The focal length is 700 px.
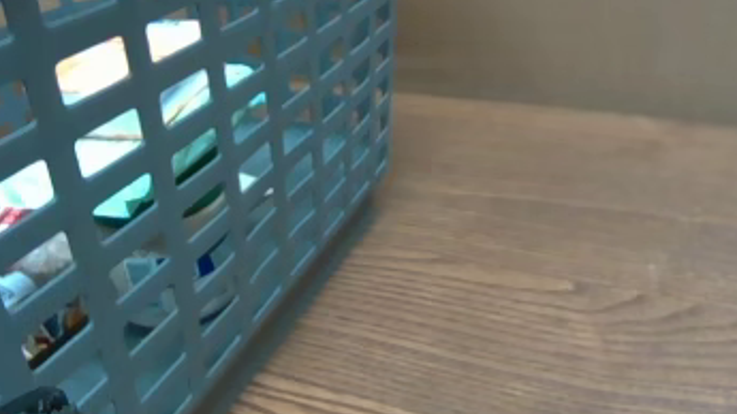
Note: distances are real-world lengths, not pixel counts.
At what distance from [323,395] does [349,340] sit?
3.9 cm

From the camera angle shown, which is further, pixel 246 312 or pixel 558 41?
pixel 558 41

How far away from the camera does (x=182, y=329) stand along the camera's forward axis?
0.279 metres

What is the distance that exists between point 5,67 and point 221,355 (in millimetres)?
179

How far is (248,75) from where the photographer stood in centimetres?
27.6

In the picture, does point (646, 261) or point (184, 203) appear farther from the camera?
point (646, 261)

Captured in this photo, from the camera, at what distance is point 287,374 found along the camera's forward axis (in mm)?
350

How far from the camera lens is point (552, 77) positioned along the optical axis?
612 mm

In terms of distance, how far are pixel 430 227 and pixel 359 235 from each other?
46mm

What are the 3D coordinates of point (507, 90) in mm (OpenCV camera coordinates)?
(131, -109, 638)

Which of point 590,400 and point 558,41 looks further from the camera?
point 558,41

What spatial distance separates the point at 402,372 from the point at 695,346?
5.82 inches

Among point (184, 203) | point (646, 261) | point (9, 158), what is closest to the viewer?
point (9, 158)

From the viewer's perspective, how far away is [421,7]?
635 mm

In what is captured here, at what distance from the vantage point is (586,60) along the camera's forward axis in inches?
23.24

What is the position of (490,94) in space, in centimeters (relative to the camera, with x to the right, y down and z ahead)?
(11.6, -10.6, 64.7)

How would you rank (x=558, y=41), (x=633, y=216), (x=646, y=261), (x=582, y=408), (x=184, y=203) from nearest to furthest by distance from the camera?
(x=184, y=203), (x=582, y=408), (x=646, y=261), (x=633, y=216), (x=558, y=41)

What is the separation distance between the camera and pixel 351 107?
0.381 m

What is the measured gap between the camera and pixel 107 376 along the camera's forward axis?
242 mm

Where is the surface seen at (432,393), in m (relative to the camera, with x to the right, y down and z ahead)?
(0.031, 0.088, 0.329)

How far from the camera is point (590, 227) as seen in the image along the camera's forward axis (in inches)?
17.24

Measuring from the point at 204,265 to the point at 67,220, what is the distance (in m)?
0.101
